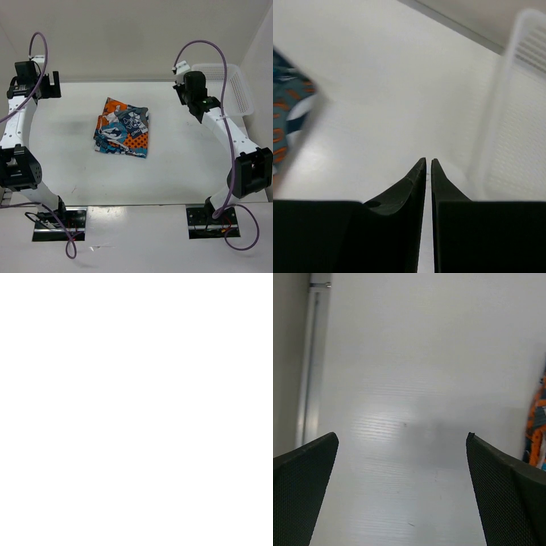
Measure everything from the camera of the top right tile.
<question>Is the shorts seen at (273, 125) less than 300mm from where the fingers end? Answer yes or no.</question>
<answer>Yes.</answer>
